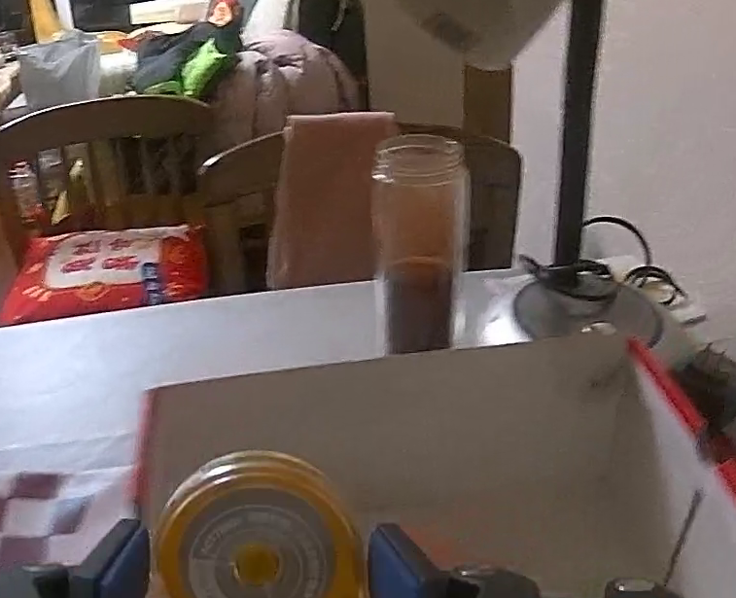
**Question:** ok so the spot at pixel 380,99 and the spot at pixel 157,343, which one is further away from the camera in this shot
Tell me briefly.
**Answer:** The spot at pixel 380,99 is farther.

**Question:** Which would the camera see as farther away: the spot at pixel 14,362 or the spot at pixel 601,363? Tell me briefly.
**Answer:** The spot at pixel 14,362 is the farther one.

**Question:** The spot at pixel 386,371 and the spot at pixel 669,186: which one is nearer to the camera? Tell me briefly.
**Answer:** That's the spot at pixel 386,371.

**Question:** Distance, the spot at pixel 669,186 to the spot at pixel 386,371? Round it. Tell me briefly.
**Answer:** Close to 52 cm.

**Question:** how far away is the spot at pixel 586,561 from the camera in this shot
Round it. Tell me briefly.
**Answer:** Around 38 cm.

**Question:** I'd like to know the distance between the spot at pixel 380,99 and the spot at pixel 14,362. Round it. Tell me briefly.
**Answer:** It's about 166 cm.

